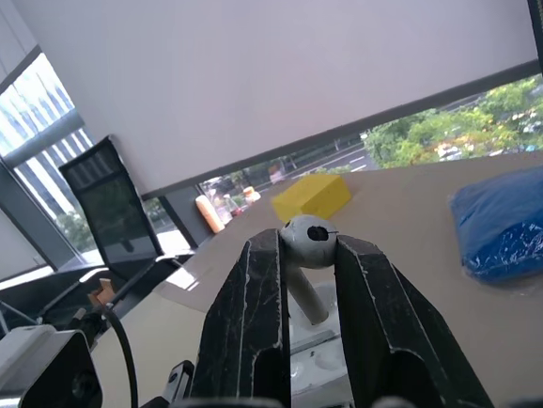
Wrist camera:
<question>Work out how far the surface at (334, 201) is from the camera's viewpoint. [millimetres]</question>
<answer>578 millimetres</answer>
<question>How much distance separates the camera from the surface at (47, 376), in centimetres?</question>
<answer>13.9 centimetres</answer>
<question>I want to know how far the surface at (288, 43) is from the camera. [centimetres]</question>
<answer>85.6 centimetres</answer>
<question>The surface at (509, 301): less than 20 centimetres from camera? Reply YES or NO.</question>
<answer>NO</answer>
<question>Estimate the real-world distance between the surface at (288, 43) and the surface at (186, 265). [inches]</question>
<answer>21.6 inches</answer>
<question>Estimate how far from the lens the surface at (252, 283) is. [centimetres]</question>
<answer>6.8 centimetres</answer>
